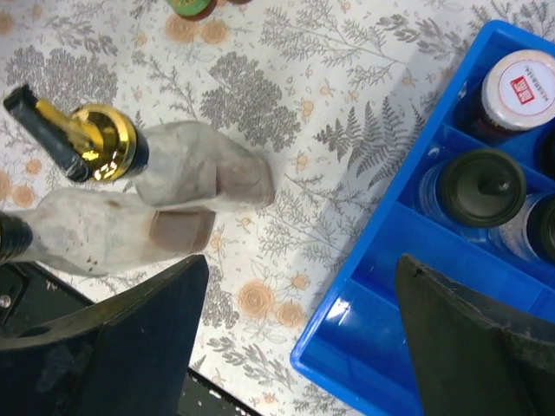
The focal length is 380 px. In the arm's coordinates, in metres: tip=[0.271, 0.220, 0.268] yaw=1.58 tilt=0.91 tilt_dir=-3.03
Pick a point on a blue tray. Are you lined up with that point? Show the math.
Blue tray: at (349, 353)
Where the gripper would land if lowered straight down: (334, 235)
Error right in the picture ≈ 0.016 m
Error up in the picture ≈ -0.126 m
Picture right, in the arm's axes = (cos(yaw), sin(yaw)) = (cos(1.58), sin(1.58)) = (-0.009, 1.000)
Picture up, in the arm's axes = (-sin(yaw), cos(yaw)) = (-1.000, -0.009)
Move = error right × picture right + error up × picture up = 0.016 × (-0.009, 1.000) + (-0.126) × (-1.000, -0.009) = (0.126, 0.017) m
Goal = tip + move = (0.271, 0.220) + (0.126, 0.017) = (0.397, 0.237) m
Distance to move = √(0.126² + 0.017²) = 0.127 m
Lined up (within 0.02 m)? 0.127 ≥ 0.02, so no
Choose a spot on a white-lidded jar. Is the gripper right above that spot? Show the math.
White-lidded jar: at (523, 91)
Where the gripper would land if lowered straight down: (334, 235)
Error right in the picture ≈ 0.154 m
Error up in the picture ≈ 0.115 m
Picture right, in the arm's axes = (cos(yaw), sin(yaw)) = (cos(1.58), sin(1.58)) = (-0.009, 1.000)
Picture up, in the arm's axes = (-sin(yaw), cos(yaw)) = (-1.000, -0.009)
Move = error right × picture right + error up × picture up = 0.154 × (-0.009, 1.000) + 0.115 × (-1.000, -0.009) = (-0.116, 0.153) m
Goal = tip + move = (0.271, 0.220) + (-0.116, 0.153) = (0.155, 0.373) m
Distance to move = √((-0.116)² + 0.153²) = 0.192 m
Lined up (within 0.02 m)? 0.192 ≥ 0.02, so no
